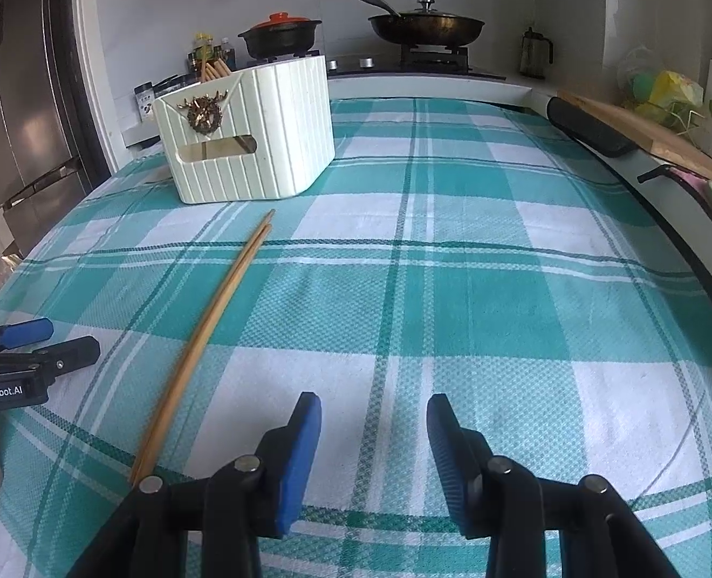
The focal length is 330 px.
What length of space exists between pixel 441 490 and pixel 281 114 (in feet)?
0.912

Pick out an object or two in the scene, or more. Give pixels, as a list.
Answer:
- stove [378,61]

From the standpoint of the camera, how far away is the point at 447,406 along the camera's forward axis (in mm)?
104

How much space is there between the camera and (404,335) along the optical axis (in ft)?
0.547

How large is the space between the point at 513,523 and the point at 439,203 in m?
0.248

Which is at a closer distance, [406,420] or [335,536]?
[335,536]

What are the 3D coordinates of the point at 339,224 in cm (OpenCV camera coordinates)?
(-1.3, -5.0, 25.2)

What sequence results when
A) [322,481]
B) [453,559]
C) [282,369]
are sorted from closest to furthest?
[453,559]
[322,481]
[282,369]

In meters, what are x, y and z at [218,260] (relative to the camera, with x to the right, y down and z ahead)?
(-0.103, -0.023, 0.234)

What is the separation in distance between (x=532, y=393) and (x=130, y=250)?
343 mm

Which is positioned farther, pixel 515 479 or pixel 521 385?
pixel 521 385

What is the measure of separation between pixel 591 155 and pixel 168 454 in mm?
577

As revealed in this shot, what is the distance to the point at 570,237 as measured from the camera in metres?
0.220

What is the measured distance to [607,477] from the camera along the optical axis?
93mm

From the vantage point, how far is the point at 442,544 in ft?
0.295

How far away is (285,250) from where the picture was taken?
232 millimetres

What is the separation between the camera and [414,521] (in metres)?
0.099

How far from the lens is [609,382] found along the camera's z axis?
0.127 meters
